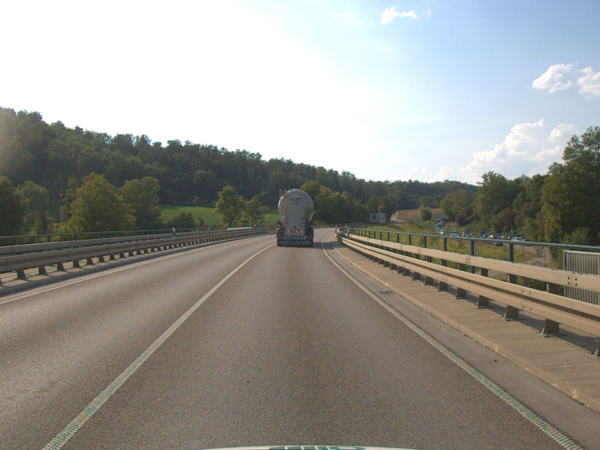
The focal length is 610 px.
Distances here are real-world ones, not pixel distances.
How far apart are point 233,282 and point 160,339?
676 cm

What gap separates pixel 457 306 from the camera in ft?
31.6

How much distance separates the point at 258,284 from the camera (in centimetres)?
1366

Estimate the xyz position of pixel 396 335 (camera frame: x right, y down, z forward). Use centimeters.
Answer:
(124, 134, 777)

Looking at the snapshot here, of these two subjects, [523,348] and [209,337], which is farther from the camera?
[209,337]

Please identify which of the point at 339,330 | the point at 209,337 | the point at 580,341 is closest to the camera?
the point at 580,341

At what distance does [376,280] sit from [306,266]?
14.8ft

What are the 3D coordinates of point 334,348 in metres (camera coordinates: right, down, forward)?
(0.39, 1.33, 6.87)

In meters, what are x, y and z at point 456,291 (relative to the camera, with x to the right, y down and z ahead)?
(2.93, 1.18, 11.42)

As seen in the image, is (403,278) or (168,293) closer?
(168,293)

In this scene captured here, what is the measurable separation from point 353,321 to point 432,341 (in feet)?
5.30

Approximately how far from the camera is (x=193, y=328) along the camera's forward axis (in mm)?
7939

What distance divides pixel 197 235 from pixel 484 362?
36.9 metres

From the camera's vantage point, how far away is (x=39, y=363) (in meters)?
5.97

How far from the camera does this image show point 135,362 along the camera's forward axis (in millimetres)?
6088

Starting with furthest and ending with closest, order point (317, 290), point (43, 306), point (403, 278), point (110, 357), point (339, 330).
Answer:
point (403, 278)
point (317, 290)
point (43, 306)
point (339, 330)
point (110, 357)

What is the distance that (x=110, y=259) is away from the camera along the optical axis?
805 inches

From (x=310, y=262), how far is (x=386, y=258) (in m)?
2.68

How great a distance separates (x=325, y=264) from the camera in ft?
66.7

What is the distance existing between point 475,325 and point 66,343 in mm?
5331

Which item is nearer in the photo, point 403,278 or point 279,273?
point 403,278

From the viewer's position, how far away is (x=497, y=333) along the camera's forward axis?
302 inches

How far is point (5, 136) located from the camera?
7293 centimetres
